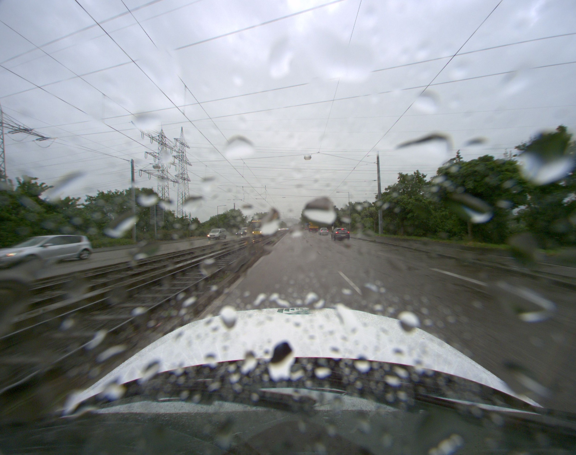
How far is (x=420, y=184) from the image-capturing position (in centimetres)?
2962

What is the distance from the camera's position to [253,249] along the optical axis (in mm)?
16865

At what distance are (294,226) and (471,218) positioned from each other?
123 ft

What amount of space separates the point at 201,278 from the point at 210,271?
4.09 ft

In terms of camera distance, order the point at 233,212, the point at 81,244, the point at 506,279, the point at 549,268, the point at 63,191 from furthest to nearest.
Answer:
the point at 233,212, the point at 63,191, the point at 81,244, the point at 549,268, the point at 506,279

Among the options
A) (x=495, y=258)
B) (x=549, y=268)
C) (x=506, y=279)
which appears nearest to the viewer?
(x=506, y=279)

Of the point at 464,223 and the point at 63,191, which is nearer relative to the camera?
the point at 464,223

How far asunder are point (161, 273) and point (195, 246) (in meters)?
14.3

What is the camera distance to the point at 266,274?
6.94 meters

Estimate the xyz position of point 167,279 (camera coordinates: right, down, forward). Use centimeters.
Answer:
(-414, 174, 717)

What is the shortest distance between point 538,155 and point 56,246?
1191 inches

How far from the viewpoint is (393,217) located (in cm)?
3634

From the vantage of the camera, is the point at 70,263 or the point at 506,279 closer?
the point at 506,279

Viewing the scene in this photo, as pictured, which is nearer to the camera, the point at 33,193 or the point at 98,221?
the point at 33,193

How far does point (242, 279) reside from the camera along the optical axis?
6572mm

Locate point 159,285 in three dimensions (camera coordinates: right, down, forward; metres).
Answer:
(-4.08, 1.81, 6.62)

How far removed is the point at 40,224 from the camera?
1842cm

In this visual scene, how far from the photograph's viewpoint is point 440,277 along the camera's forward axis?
6.12 m

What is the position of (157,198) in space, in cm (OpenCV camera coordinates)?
(-2879, -576, 4619)

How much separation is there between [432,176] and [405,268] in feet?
37.5

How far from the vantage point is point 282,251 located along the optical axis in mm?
13760

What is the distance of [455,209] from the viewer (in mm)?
16196

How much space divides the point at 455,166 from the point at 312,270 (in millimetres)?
12268
